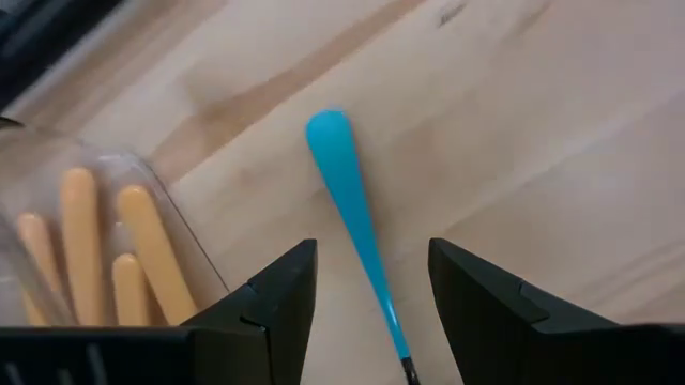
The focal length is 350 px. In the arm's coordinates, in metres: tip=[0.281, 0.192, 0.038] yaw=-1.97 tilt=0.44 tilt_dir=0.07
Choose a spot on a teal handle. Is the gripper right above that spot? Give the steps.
Teal handle: pixel (348, 198)
Spot straight below the gripper: (389, 242)
Error right in the picture ≈ -0.018 m
Error up in the picture ≈ 0.020 m
Picture right, in the arm's axes = (cos(yaw), sin(yaw)) = (cos(-1.97), sin(-1.97)) = (-0.389, -0.921)
Picture up, in the arm's axes = (-sin(yaw), cos(yaw)) = (0.921, -0.389)
Move = error right × picture right + error up × picture up = -0.018 × (-0.389, -0.921) + 0.020 × (0.921, -0.389) = (0.025, 0.009) m
Target = tip + move = (0.281, 0.192) + (0.025, 0.009) = (0.306, 0.201) m
Length of the move = √(0.025² + 0.009²) = 0.027 m
Lined up (within 0.02 m)? 0.027 ≥ 0.02, so no
